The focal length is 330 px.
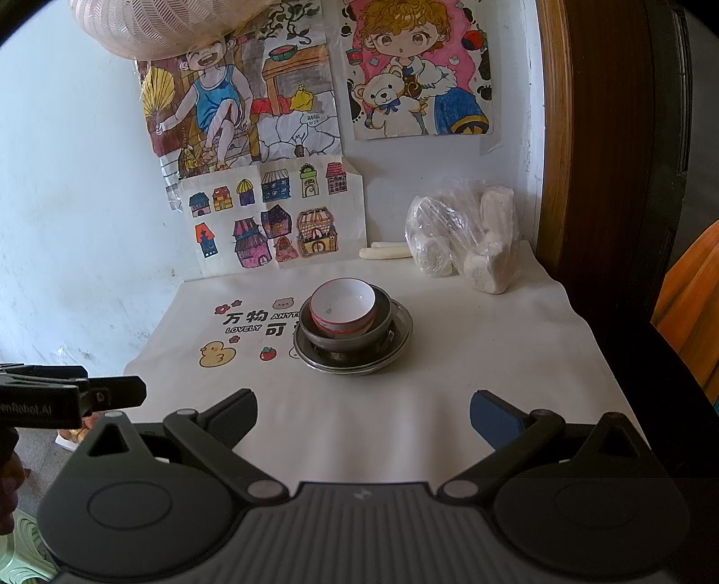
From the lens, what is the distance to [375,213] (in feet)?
2.142

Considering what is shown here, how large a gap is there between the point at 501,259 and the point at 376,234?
27.5cm

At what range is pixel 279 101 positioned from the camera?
20.12 inches

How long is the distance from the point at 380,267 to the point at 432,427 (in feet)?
1.238

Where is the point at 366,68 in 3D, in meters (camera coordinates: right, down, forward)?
(0.005, -0.436, 0.480)

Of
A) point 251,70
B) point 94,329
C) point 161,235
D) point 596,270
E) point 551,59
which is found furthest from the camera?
point 94,329

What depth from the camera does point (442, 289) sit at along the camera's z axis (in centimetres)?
57.5

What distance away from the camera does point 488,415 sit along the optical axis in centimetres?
10.9

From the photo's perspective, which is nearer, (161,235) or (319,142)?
(319,142)

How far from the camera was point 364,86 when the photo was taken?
502 millimetres

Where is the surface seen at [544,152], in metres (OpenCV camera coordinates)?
(0.339, -0.297, 0.501)

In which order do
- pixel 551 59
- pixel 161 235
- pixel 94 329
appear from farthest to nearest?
pixel 94 329 > pixel 161 235 > pixel 551 59

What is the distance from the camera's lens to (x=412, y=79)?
493 mm

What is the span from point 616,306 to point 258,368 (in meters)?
0.763

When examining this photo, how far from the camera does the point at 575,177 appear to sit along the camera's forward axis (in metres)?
0.454

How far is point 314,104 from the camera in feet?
1.702

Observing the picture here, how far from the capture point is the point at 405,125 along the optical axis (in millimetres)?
547

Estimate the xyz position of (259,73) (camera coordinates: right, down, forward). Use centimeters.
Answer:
(-19.1, -43.6, 47.1)

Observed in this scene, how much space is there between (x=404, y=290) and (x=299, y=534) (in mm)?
556

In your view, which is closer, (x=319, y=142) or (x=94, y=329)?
(x=319, y=142)

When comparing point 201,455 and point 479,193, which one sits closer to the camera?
point 201,455

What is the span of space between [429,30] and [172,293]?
82.5 centimetres

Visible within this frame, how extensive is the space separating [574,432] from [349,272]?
1.969 feet
